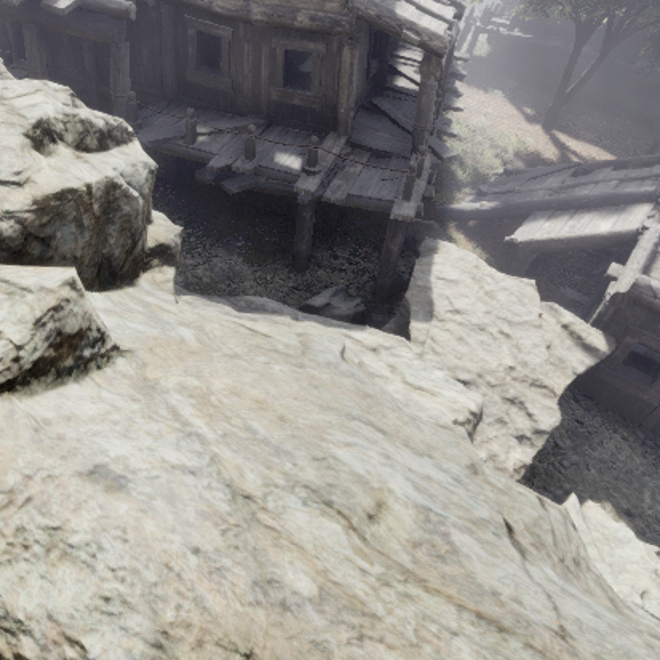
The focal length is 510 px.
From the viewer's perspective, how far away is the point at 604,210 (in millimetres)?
14375

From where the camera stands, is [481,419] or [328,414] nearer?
[328,414]

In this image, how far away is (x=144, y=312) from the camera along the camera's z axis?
13.1 feet

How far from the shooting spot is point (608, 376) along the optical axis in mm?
11859

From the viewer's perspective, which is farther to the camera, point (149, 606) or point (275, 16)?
point (275, 16)

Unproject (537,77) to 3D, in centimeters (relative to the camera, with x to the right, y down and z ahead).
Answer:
(1212, -1495, 3181)

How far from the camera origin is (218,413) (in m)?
2.78

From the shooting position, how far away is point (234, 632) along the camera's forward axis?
1593 mm

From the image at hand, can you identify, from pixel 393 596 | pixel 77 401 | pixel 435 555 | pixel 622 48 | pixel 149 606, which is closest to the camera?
pixel 149 606

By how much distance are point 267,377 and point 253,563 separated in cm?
176

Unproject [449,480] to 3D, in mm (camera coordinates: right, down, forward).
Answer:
(660, 848, 2956)

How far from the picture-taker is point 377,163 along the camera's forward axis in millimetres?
13040

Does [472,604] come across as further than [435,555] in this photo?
No

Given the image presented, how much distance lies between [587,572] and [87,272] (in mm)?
4356

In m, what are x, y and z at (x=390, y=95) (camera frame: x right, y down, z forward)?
(1.83, -7.41, 16.47)

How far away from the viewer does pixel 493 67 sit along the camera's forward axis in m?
30.6

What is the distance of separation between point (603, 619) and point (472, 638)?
0.83 metres

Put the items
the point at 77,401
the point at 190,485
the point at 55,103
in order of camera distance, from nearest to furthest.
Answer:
the point at 190,485 → the point at 77,401 → the point at 55,103

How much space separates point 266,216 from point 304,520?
13.5m

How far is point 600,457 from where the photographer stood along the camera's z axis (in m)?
11.0

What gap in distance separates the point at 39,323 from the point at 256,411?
1.26m

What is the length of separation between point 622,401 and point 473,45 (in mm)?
28049

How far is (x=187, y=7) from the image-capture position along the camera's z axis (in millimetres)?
12361
